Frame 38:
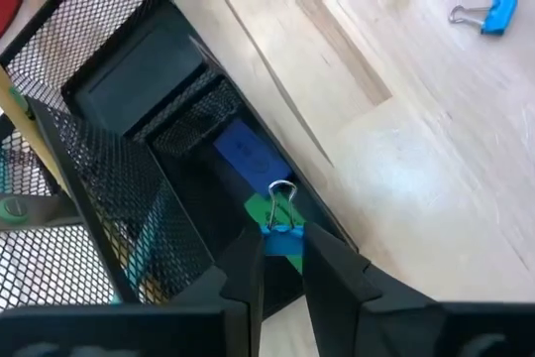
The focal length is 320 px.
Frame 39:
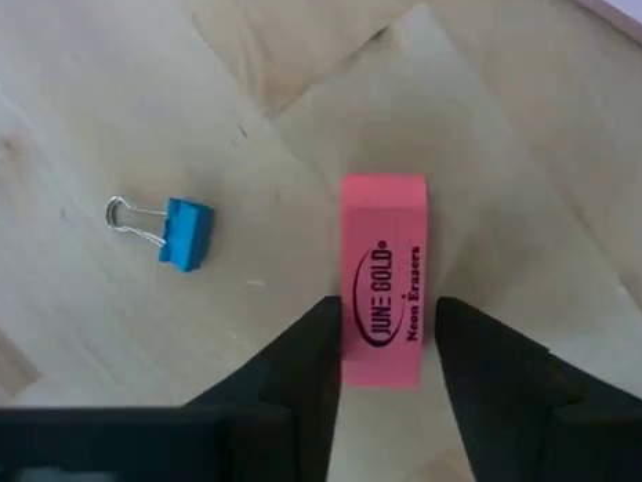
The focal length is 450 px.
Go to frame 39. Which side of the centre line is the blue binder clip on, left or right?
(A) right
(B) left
(B) left
